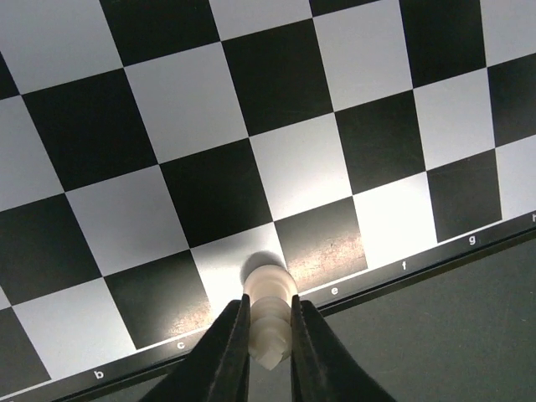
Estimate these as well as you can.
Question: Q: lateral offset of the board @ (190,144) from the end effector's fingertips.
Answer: 2.7 centimeters to the left

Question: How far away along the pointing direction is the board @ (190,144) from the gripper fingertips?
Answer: about 3.5 centimeters

